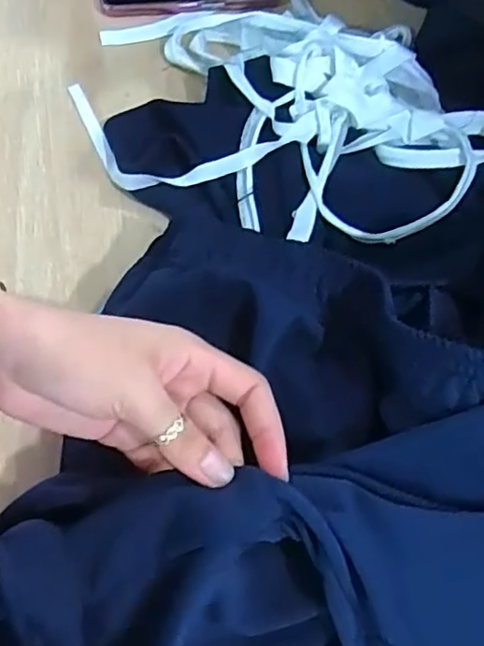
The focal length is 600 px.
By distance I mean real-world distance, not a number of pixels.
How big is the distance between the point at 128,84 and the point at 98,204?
0.387 ft

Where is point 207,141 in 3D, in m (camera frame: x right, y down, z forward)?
(-0.025, -0.133, 0.427)

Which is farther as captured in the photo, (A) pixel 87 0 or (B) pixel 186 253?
(A) pixel 87 0

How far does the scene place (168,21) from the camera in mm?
496

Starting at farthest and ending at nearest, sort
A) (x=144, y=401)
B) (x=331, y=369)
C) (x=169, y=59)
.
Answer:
(x=169, y=59) > (x=331, y=369) > (x=144, y=401)

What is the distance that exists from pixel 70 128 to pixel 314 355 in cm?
26.8

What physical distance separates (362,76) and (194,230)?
8.04 inches

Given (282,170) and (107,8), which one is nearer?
(282,170)

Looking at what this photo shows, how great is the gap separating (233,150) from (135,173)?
0.238 feet

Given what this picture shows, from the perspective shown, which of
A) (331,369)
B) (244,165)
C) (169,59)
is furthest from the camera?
(169,59)

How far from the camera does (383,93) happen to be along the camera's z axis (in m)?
0.45

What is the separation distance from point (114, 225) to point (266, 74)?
0.17 m

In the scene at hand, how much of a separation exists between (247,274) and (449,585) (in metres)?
0.17

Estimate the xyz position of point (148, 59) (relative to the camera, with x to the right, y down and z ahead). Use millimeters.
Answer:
(-79, -224, 485)

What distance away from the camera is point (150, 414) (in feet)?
0.83

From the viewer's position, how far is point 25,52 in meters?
0.47

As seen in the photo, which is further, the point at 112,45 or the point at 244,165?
the point at 112,45

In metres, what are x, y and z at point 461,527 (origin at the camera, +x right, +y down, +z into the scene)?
(0.096, 0.088, 0.287)

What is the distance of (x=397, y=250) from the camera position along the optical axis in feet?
1.43

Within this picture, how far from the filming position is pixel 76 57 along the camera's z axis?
1.541 ft

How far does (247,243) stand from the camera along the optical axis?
13.35 inches

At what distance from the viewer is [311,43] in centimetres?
43.9

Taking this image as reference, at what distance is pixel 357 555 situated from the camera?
0.27 metres
